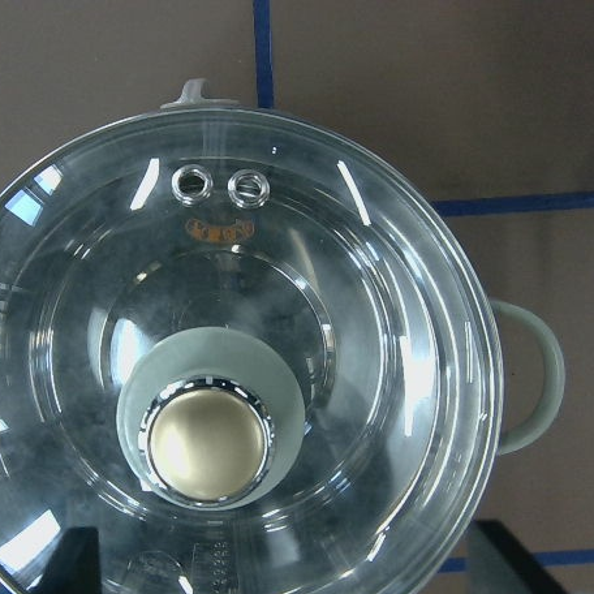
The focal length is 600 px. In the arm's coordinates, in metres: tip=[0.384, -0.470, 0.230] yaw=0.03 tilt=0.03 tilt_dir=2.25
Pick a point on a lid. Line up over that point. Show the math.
Lid: pixel (55, 326)
Where the gripper would land: (272, 479)
Gap right in the picture ≈ -0.094 m
Gap up in the picture ≈ 0.046 m
Picture right, in the arm's axes = (cos(yaw), sin(yaw)) = (cos(0.03), sin(0.03)) = (1.000, 0.030)
Picture up, in the arm's axes = (-sin(yaw), cos(yaw)) = (-0.030, 1.000)
Move = gap right × picture right + gap up × picture up = -0.094 × (1.000, 0.030) + 0.046 × (-0.030, 1.000) = (-0.095, 0.043) m
Target = tip + move = (0.384, -0.470) + (-0.095, 0.043) = (0.289, -0.427) m
Distance to move = √((-0.095)² + 0.043²) = 0.104 m
Lined up before moving (within 0.02 m)? 0.104 ≥ 0.02, so no
